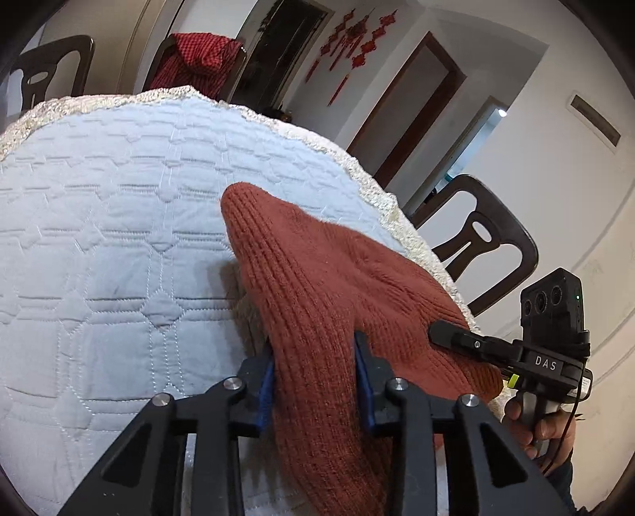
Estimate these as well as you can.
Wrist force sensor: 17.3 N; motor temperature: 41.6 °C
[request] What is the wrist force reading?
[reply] 17.3 N
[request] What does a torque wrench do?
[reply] It tightens a fastener to a set torque so that it is neither too loose nor too tight.
[request] Give me the direct distance from the surface at 307,229 to the point at 413,107. I need it in cm. Answer in a sentence.
[reply] Measured point to point, the surface at 307,229 and the point at 413,107 are 314.4cm apart.
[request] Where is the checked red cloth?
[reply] It is draped over the back of a chair on the far side of the table.
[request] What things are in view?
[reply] Table, quilted cover, rust-red knit fabric, chairs, grippers, a hand, red hanging decorations
[request] How far away does the point at 413,107 sit from the point where this was shot, in cm? Answer in a sentence.
[reply] The camera depth at the point at 413,107 is 230.2cm.
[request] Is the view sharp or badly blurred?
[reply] The view is mostly sharp, with the table and the items on it clearly visible.
